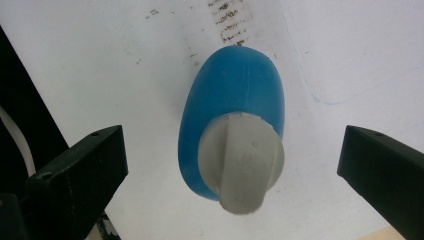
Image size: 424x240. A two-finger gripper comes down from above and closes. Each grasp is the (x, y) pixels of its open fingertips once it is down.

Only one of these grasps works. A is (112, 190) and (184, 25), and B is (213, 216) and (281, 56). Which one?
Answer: B

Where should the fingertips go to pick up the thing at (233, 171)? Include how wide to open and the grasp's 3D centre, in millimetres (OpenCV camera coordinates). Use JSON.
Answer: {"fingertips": [[174, 101], [290, 151]], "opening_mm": 60, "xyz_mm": [11, 4, 101]}

